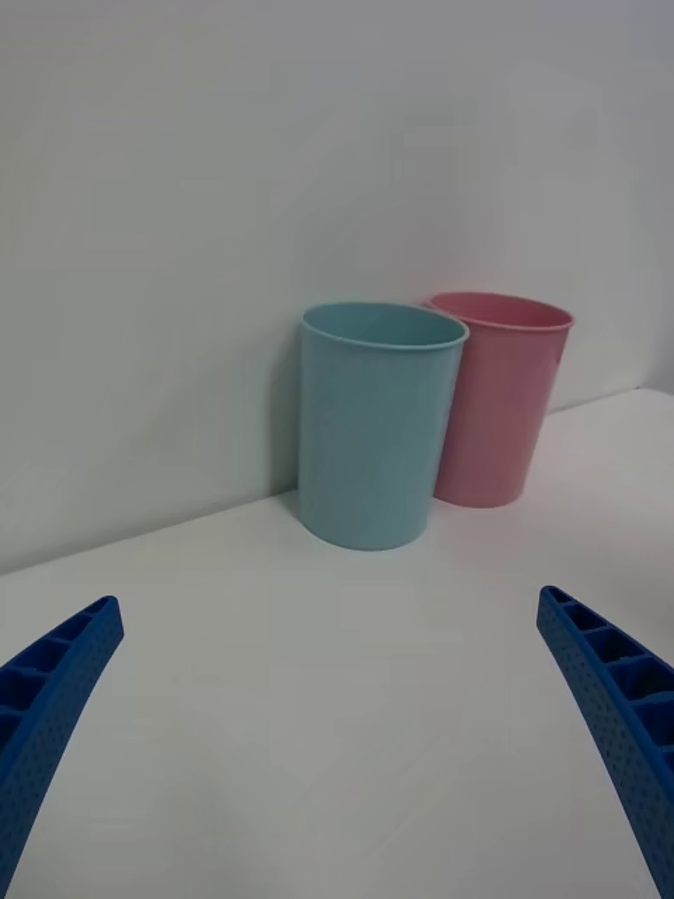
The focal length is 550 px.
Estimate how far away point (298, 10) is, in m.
0.455
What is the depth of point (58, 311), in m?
0.447
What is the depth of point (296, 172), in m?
0.511
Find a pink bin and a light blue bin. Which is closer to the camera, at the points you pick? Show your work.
Pink bin: at (511, 360), depth ≈ 57.1 cm
Light blue bin: at (375, 403), depth ≈ 49.5 cm
Comparison: 49.5 < 57.1
Closer to the camera: light blue bin
